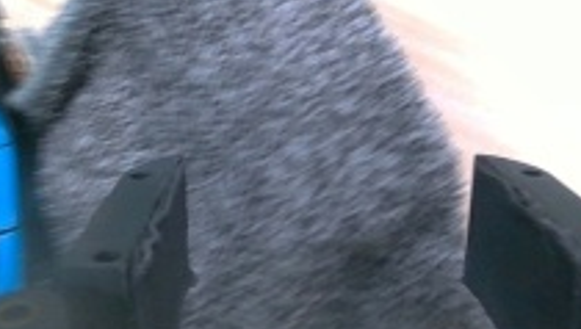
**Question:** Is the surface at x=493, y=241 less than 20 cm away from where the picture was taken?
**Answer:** Yes.

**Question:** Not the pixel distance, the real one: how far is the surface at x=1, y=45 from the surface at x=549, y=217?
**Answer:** About 14.6 cm.

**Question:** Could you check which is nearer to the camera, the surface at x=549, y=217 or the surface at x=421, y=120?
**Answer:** The surface at x=549, y=217.

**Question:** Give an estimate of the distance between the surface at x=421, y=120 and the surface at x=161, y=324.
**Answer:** About 7.9 cm.

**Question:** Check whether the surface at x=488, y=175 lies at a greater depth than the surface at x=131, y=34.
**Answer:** No.

